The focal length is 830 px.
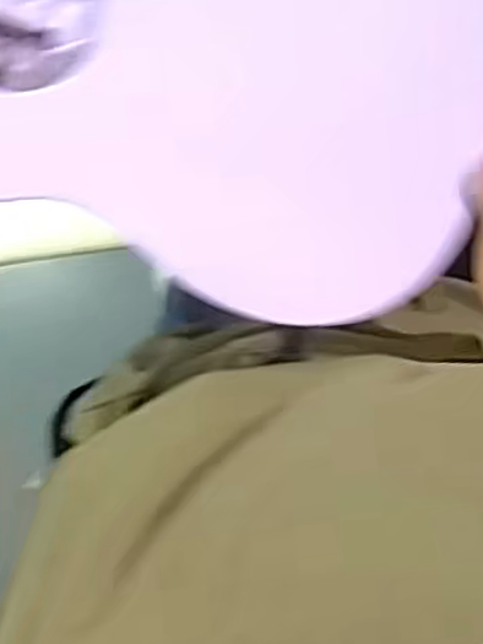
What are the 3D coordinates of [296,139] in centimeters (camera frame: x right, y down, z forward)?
(2.2, -7.4, 32.7)

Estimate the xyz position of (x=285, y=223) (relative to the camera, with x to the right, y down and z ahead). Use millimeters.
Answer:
(18, -41, 336)

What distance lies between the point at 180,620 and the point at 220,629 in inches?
0.44

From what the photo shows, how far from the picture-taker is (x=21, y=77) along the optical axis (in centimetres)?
28.4

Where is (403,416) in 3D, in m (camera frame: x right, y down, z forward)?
(0.049, 0.028, 0.247)

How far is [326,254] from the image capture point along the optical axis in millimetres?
339

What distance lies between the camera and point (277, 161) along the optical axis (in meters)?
0.33

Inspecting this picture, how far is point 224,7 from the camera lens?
0.30 meters

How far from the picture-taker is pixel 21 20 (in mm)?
279

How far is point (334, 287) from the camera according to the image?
341mm

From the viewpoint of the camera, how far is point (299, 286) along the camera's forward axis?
34.1cm

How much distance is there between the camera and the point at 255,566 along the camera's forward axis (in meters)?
0.21

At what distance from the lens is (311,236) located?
337mm

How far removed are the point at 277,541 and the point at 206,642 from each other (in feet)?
0.11
